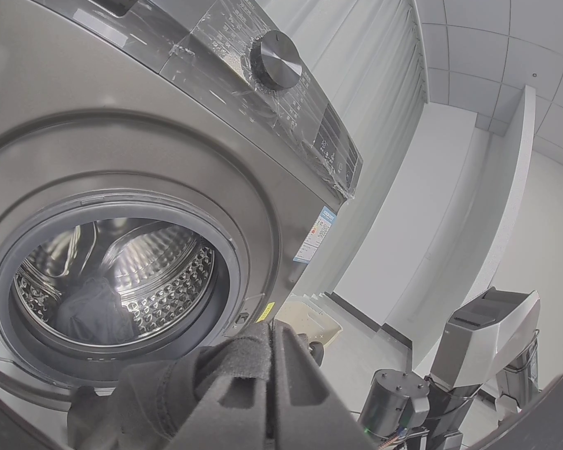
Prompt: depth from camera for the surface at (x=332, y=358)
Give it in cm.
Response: 126.3cm from the camera.

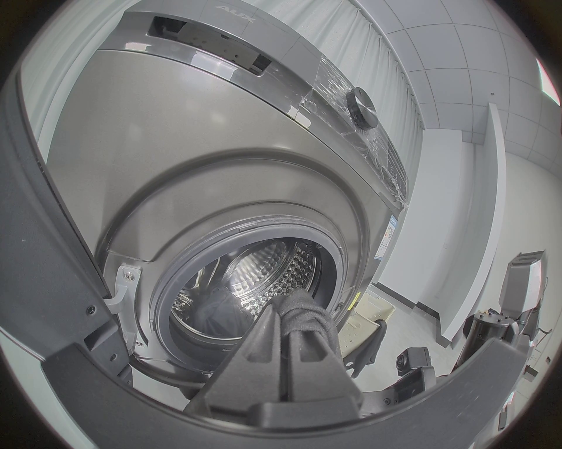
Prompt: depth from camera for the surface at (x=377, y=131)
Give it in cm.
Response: 19.4cm from the camera.

